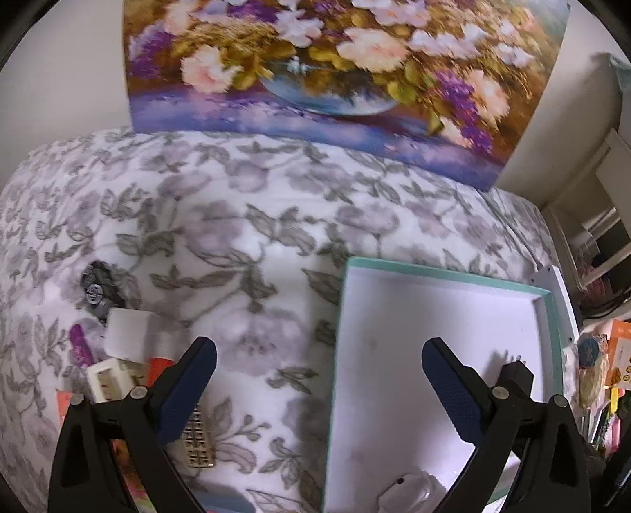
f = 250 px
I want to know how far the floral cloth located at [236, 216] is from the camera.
23.9 cm.
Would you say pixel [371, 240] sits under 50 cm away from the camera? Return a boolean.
True
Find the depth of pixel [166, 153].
27.8 cm.
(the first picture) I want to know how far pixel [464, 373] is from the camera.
7.2 cm.
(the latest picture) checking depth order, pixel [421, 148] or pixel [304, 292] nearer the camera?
Pixel [304, 292].
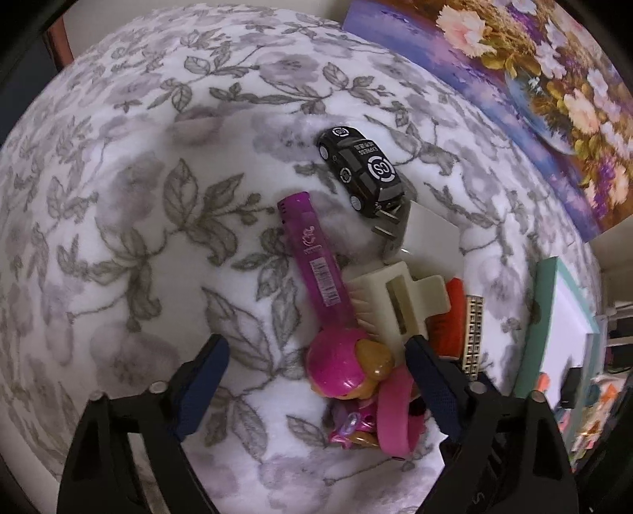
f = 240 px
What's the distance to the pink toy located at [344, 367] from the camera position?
9.9 cm.
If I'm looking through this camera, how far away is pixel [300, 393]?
12.8 cm.
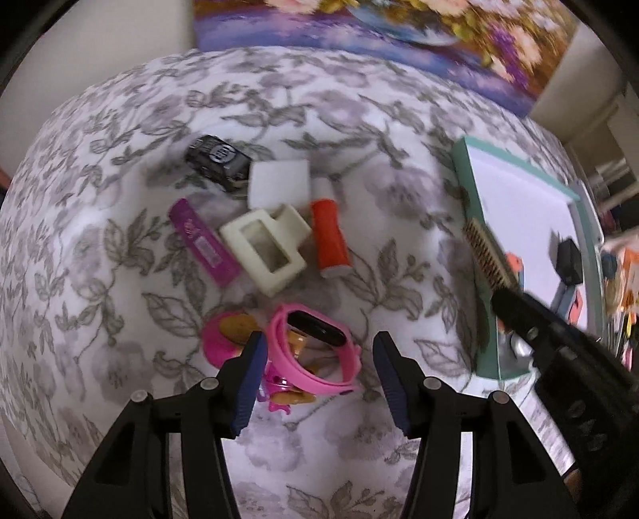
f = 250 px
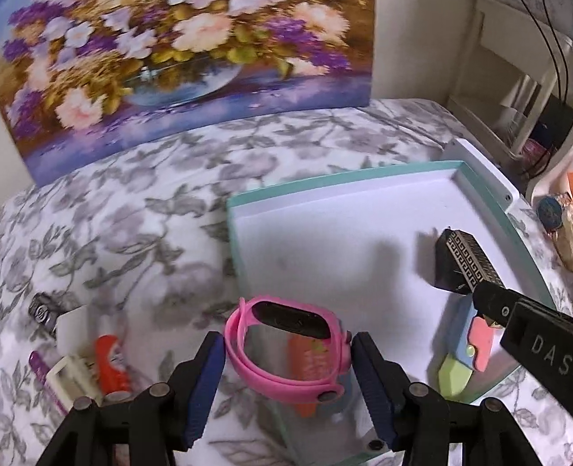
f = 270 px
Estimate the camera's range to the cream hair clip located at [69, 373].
15.1 cm.
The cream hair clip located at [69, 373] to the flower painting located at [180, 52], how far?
38.2 cm.
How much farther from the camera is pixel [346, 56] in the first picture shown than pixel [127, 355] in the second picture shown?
11.1 cm.
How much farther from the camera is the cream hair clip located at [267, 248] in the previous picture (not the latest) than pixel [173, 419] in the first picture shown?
9.2 cm.
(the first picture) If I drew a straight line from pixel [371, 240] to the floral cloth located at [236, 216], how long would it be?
13.6 cm.
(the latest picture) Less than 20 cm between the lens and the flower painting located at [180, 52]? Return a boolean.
False
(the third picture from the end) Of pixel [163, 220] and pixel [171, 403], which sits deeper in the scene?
Pixel [163, 220].
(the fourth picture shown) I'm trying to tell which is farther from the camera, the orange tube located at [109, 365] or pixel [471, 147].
Pixel [471, 147].
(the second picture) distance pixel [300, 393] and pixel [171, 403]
8.3 cm.
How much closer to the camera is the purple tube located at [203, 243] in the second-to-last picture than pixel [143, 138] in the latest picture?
19.2 cm.
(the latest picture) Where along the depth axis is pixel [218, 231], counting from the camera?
25.8 cm.
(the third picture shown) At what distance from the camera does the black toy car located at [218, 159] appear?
16.0 cm.
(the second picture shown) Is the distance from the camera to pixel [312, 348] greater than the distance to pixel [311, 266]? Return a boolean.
False
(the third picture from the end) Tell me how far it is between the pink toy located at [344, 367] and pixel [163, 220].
13.5 cm.
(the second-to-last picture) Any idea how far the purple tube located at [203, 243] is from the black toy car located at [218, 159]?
6.5 cm.
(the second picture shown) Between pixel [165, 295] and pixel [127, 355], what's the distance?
4.8 cm.
